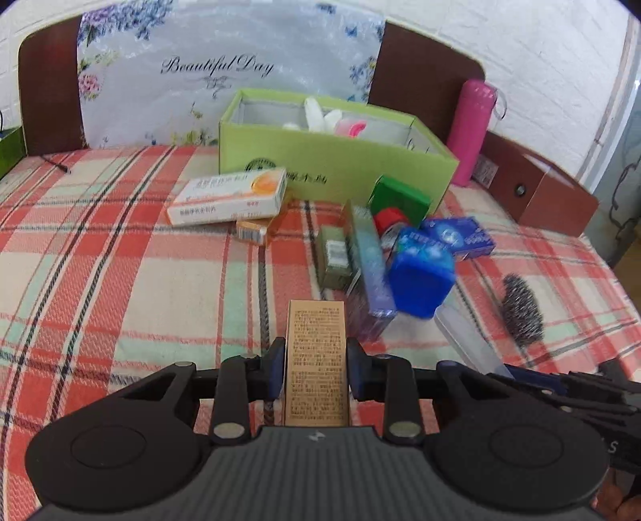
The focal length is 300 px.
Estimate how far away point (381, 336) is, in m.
0.235
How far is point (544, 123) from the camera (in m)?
0.480
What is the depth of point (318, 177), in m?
0.325
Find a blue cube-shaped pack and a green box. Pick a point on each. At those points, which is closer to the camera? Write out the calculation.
Blue cube-shaped pack: at (421, 273), depth ≈ 22.8 cm
Green box: at (328, 167), depth ≈ 31.6 cm
Comparison: 22.8 < 31.6
Closer to the camera: blue cube-shaped pack
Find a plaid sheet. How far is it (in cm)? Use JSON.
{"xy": [110, 293], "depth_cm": 20.8}
